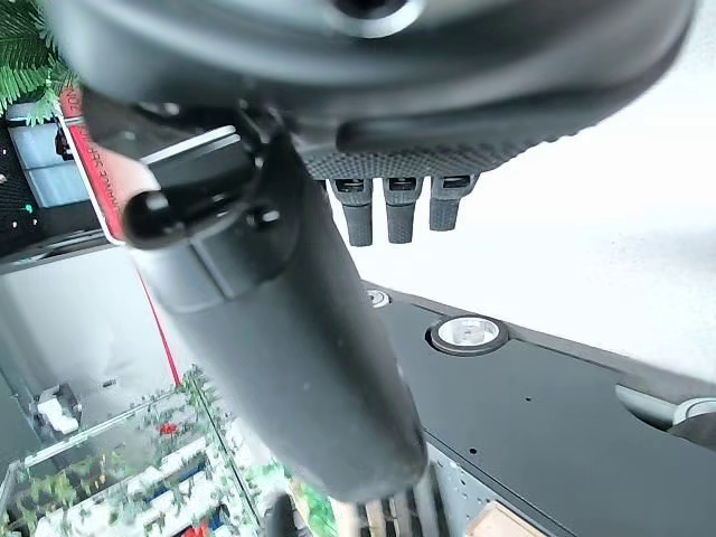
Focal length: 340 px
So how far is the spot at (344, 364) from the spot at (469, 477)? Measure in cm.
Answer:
53cm
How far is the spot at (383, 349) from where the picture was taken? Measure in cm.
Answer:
9cm
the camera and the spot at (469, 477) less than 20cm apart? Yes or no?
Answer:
no
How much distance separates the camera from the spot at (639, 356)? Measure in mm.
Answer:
624mm
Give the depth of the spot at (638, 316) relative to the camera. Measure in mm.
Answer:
605mm
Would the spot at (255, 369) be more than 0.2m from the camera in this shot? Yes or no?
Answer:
no
